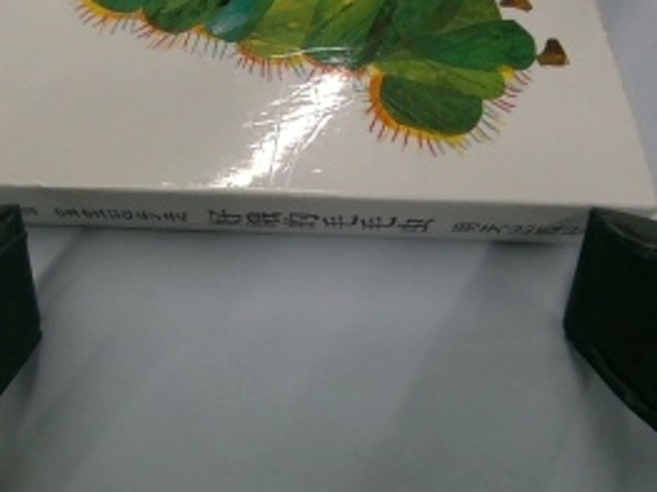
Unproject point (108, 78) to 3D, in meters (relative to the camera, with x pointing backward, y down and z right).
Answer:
(-0.092, -0.030, -0.039)

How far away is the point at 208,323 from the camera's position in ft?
0.307

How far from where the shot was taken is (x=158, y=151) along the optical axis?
0.287 ft

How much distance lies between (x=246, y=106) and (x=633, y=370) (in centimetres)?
7.1

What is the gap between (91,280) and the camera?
9.4 centimetres

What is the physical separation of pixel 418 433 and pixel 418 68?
0.208ft

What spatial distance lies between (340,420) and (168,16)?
0.079m

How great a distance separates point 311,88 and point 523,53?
4.1 centimetres

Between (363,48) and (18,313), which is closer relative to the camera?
(18,313)

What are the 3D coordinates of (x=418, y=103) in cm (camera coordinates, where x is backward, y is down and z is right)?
(-9.7, -2.5, 1.6)

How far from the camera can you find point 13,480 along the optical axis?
0.080 metres

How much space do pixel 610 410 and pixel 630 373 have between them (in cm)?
2.0

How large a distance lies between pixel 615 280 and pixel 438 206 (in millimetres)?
27

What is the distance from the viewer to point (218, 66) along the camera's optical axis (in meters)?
0.096

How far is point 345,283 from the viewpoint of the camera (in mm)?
100

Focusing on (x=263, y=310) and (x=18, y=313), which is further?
(x=263, y=310)

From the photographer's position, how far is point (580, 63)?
0.105 m

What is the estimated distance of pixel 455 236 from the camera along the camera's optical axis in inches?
3.99

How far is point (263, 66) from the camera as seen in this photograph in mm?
97

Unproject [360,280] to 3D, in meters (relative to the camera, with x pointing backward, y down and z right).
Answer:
(-0.100, 0.006, 0.006)
